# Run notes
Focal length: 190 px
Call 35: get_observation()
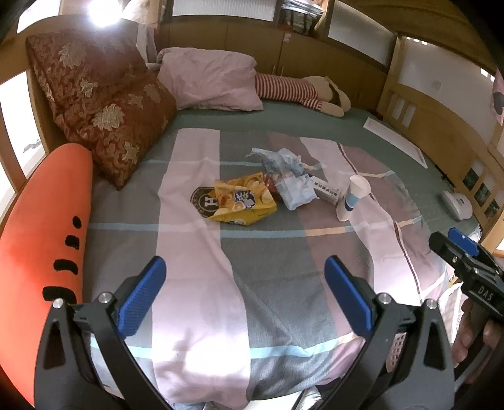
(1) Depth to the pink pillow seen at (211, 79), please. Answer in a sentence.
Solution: The pink pillow seen at (211, 79) sits about 27.5 in away.
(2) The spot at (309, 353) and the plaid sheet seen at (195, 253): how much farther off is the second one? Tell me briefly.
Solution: 3.8 in, approximately.
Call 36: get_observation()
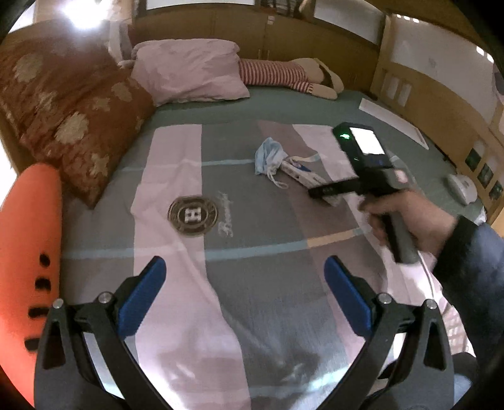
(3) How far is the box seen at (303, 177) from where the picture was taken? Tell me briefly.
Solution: Roughly 14.2 in.
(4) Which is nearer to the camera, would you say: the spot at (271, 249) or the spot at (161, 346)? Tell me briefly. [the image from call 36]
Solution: The spot at (161, 346), I think.
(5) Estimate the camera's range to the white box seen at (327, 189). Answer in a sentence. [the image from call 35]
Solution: That's 16.2 in.
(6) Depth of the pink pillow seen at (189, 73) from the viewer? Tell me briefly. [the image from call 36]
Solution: 23.5 in, roughly.
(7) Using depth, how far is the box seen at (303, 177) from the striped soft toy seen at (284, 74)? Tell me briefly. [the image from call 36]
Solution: About 30.5 in.
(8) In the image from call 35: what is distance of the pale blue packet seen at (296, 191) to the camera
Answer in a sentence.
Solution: I'd estimate 13.9 in.
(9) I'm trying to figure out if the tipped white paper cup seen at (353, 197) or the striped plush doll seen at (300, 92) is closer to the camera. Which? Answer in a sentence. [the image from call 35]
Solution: It's the tipped white paper cup.
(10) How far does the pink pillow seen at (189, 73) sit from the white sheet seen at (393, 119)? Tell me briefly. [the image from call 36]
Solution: Around 46.8 in, point to point.
